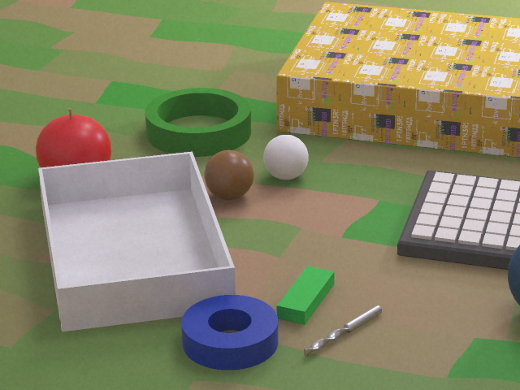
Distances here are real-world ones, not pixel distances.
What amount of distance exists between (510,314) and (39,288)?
0.365 m

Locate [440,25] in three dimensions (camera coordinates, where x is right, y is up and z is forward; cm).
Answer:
(17.9, 16.8, 147.2)

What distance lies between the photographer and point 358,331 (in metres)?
1.104

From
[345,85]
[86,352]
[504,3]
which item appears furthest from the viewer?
[504,3]

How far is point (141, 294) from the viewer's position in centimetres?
110.9

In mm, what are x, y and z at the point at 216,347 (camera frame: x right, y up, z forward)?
(-31, -108, 1055)

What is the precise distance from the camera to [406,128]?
4.470 ft

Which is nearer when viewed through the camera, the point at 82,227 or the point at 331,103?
the point at 82,227

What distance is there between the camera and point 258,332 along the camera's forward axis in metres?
1.071

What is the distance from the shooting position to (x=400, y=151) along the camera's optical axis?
136.1 cm

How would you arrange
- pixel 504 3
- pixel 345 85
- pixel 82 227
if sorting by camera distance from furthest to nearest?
pixel 504 3 → pixel 345 85 → pixel 82 227

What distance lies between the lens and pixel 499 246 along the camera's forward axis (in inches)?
46.36

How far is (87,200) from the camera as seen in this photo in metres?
1.282

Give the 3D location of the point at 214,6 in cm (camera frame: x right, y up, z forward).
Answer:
(-5.2, 21.3, 168.5)

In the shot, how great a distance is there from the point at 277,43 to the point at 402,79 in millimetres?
260

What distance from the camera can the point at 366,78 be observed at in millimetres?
1364

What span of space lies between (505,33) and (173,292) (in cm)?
51.0

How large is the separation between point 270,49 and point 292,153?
0.308 m

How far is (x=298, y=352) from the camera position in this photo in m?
1.081

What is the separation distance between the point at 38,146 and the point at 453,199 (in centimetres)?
36.1

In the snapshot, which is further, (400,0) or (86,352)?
(400,0)

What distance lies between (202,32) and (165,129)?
0.291 m

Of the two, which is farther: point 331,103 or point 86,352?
point 331,103
